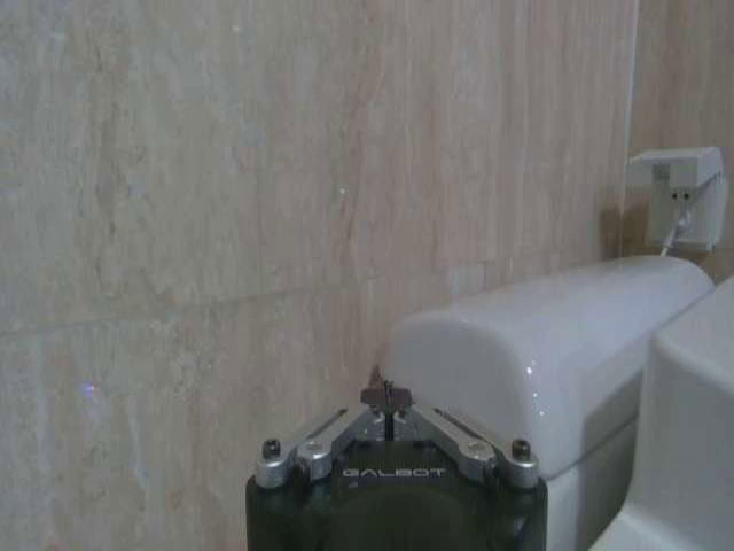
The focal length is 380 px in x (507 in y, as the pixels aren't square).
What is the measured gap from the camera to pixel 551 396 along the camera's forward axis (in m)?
0.24

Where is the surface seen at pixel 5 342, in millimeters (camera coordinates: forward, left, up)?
(186, 184, -23)

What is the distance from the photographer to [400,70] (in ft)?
1.15

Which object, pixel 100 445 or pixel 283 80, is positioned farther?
pixel 283 80

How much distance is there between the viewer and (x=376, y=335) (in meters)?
0.34

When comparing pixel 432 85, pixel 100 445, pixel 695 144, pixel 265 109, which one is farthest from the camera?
pixel 695 144

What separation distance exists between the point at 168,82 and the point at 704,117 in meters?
0.85

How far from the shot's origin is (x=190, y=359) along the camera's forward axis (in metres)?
0.24

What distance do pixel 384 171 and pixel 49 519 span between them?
28.8 centimetres

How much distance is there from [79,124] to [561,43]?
23.54 inches

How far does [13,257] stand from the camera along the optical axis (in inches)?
7.38

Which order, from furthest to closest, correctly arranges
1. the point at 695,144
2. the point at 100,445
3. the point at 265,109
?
the point at 695,144 → the point at 265,109 → the point at 100,445

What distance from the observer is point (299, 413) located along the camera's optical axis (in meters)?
0.29

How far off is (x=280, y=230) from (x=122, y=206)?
9.9cm

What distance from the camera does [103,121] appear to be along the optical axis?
20.9cm

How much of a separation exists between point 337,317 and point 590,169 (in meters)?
0.53

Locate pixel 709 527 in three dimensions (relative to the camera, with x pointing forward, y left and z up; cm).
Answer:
(18.2, -16.7, -9.1)

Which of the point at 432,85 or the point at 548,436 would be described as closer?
the point at 548,436

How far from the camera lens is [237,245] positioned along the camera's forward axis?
25.7cm

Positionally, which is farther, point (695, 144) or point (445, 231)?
point (695, 144)

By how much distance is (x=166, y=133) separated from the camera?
9.02 inches

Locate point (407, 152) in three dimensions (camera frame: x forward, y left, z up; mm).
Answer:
(356, -35, 94)

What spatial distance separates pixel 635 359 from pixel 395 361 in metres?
0.19
